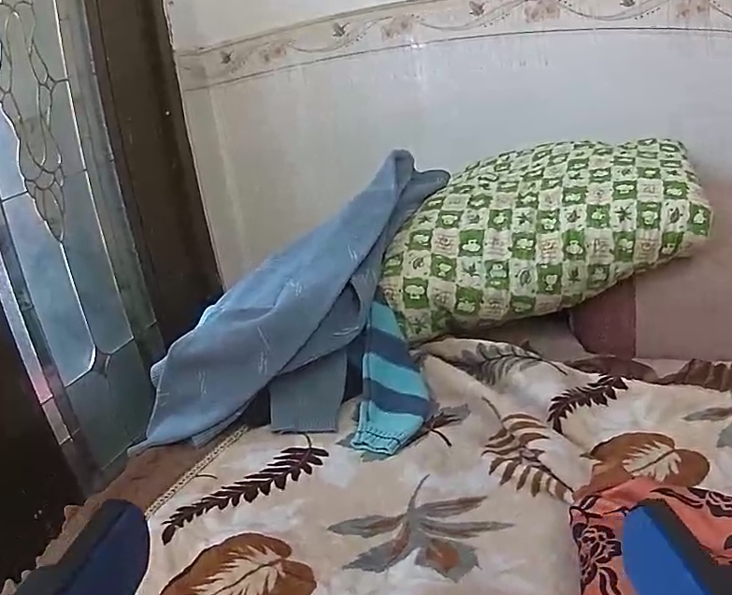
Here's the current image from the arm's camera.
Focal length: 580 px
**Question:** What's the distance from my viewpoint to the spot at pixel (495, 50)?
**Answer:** The depth is 106.8 cm.

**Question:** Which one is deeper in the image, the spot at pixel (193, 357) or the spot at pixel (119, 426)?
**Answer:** The spot at pixel (119, 426) lies farther out.

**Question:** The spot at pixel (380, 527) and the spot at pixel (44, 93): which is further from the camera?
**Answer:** The spot at pixel (44, 93) is farther.

